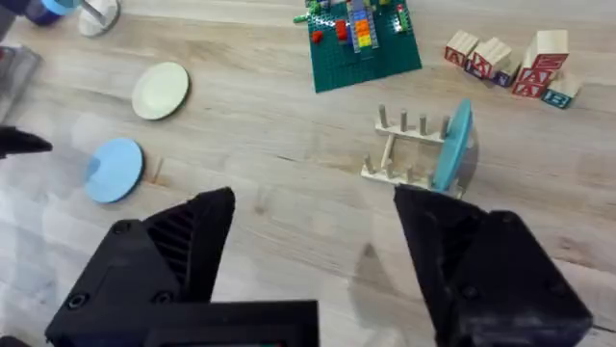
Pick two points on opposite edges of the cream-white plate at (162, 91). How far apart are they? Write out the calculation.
Actual size ≈ 11.6 cm
Opposite edges: (146, 120), (174, 63)
Size in the image = √((174 − 146)² + (120 − 63)²) = 64 px
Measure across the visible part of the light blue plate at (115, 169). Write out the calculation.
Actual size ≈ 11.5 cm
Opposite edges: (107, 203), (123, 138)
Size in the image = √((123 − 107)² + (203 − 138)²) = 67 px
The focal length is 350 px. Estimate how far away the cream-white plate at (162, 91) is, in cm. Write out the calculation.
Depth = focal length × actual size ÷ size in the image = 350 × 11.6 ÷ 64 = 63.4 cm
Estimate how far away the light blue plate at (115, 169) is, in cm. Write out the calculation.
Depth = focal length × actual size ÷ size in the image = 350 × 11.5 ÷ 67 = 60.1 cm
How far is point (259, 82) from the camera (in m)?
0.580
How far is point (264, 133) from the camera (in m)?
0.545
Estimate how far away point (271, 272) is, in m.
0.470
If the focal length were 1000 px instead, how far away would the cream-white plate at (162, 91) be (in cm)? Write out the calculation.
Depth = focal length × actual size ÷ size in the image = 1000 × 11.6 ÷ 64 = 181.2 cm
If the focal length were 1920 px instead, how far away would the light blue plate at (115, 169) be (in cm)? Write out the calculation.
Depth = focal length × actual size ÷ size in the image = 1920 × 11.5 ÷ 67 = 329.6 cm
